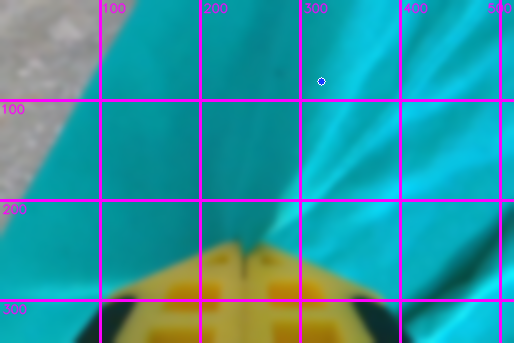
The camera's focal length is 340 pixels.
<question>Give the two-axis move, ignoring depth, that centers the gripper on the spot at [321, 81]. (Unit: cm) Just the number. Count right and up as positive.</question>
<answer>(+2.3, +4.2)</answer>
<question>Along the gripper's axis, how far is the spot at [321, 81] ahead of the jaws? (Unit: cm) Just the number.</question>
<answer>2.9</answer>
